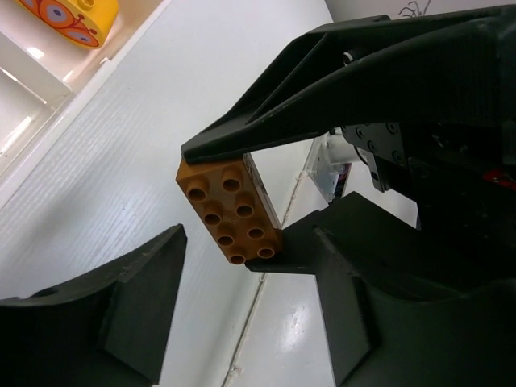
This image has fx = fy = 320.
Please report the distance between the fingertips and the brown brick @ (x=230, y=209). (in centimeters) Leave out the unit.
1.4
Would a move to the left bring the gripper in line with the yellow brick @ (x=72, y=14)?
yep
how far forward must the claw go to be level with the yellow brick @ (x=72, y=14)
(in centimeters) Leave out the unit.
14.4
